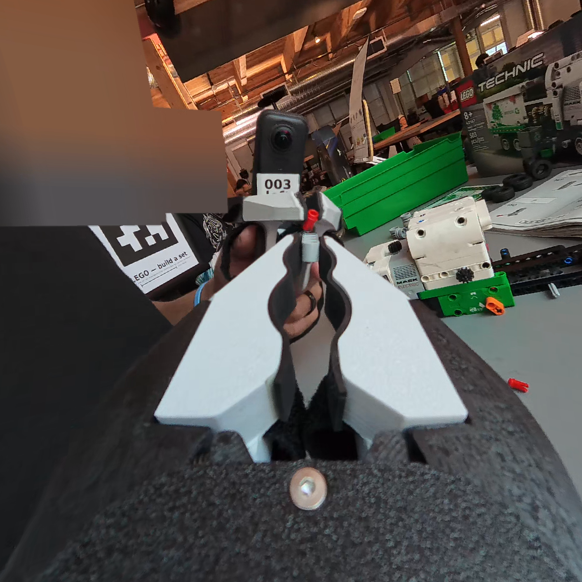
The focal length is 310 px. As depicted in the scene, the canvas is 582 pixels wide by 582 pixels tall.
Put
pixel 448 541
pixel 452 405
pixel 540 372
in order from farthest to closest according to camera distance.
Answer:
pixel 540 372, pixel 452 405, pixel 448 541

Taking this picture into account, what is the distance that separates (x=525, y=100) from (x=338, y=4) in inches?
172.28

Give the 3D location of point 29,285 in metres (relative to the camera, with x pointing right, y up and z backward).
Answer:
(-0.169, 0.005, -0.217)

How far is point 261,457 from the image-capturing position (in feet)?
0.651

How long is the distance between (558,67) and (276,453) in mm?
587

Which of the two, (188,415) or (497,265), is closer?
(188,415)

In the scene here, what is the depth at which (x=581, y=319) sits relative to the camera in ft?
0.675

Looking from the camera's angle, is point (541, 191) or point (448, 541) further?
point (541, 191)

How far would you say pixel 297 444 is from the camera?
7.14 inches

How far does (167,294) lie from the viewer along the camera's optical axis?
72.6 cm

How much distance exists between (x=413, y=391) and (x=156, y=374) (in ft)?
0.192

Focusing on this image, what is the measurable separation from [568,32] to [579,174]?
181 millimetres

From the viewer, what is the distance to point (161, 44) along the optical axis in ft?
11.533

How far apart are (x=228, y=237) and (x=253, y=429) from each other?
6.35 inches

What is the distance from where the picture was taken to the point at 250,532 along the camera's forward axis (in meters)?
0.048

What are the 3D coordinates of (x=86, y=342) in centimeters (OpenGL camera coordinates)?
(-15.1, -3.8, -24.8)

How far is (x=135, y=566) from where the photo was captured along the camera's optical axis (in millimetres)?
46

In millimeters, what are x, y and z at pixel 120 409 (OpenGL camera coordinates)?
(-35, -24, -70)

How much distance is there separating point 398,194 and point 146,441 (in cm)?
65.7

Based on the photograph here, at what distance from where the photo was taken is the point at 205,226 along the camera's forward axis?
100.5 cm

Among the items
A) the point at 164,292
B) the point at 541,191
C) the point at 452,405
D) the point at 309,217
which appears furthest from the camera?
the point at 164,292

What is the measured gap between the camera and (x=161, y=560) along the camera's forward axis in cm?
4.6

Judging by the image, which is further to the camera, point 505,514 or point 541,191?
point 541,191
